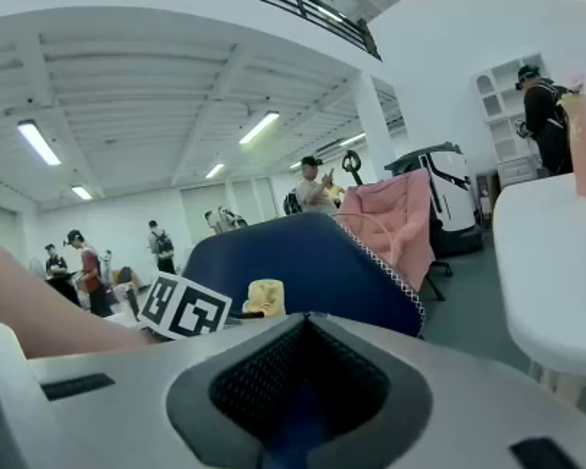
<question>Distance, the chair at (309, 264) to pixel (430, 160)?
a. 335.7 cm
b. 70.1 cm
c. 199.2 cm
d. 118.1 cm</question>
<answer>c</answer>
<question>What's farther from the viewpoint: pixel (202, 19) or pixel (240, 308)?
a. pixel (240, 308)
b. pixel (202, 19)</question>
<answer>b</answer>
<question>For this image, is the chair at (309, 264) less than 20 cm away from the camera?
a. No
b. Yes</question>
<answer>a</answer>
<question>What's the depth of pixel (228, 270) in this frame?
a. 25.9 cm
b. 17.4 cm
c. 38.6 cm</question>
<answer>c</answer>
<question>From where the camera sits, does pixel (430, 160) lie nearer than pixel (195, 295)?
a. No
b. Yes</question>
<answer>a</answer>
